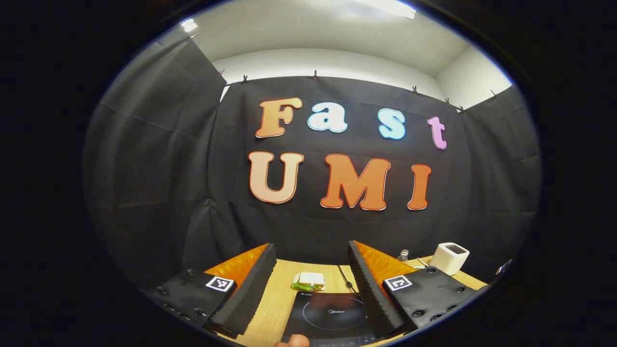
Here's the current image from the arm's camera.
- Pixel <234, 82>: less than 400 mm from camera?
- Nope
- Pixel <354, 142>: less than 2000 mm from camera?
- Yep
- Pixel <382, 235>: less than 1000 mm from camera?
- Yep
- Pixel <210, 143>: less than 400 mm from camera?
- Nope
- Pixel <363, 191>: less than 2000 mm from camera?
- Yep
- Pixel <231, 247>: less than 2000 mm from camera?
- Yep
